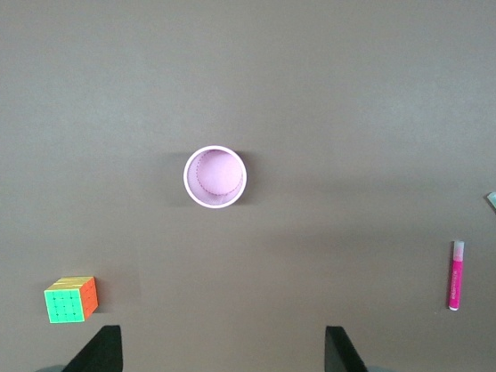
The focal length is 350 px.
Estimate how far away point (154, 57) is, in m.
0.549
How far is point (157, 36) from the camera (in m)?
0.543
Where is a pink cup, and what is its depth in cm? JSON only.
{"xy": [214, 171], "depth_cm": 57.9}
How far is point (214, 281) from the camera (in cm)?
63.0
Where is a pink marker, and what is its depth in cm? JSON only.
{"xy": [458, 245], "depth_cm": 61.8}
